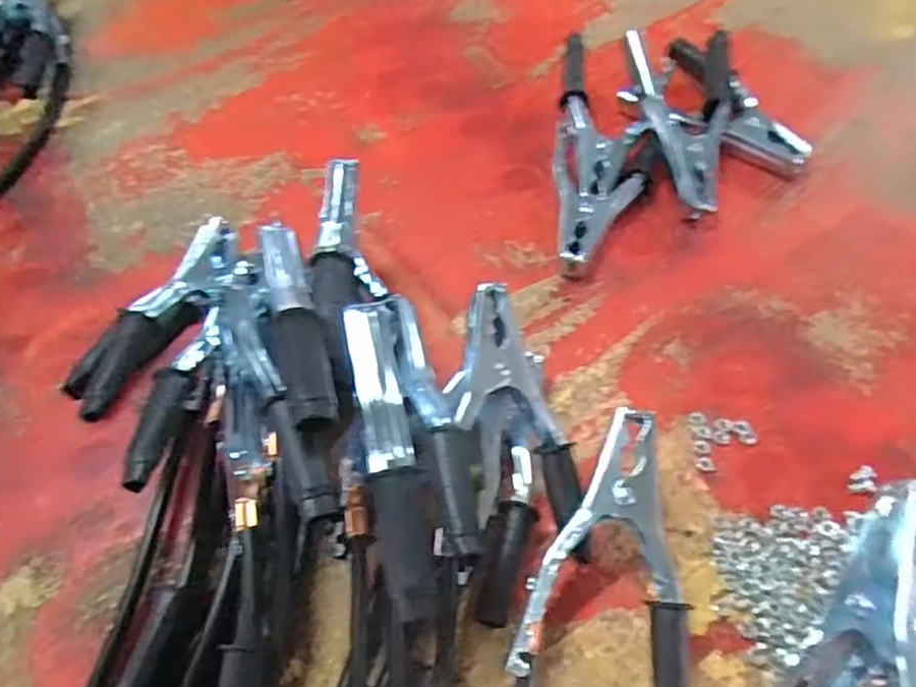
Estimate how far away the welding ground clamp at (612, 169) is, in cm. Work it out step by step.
Edges: (583, 40), (560, 262)
Real size: about 15.6 cm
Size in pixels = sqrt((583 - 560)^2 + (262 - 40)^2) = 223 px
Focal length: about 680 px
Distance from the camera = focal length * real size / size in pixels = 680 * 15.6 / 223 = 47.6 cm
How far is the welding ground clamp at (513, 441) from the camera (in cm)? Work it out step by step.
Edges: (473, 294), (515, 588)
Real size: about 15.3 cm
Size in pixels = sqrt((515 - 473)^2 + (588 - 294)^2) = 297 px
Distance from the camera = focal length * real size / size in pixels = 680 * 15.3 / 297 = 35.0 cm
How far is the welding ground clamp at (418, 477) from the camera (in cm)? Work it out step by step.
Edges: (378, 301), (427, 617)
Real size: about 14.5 cm
Size in pixels = sqrt((427 - 378)^2 + (617 - 301)^2) = 320 px
Distance from the camera = focal length * real size / size in pixels = 680 * 14.5 / 320 = 30.8 cm
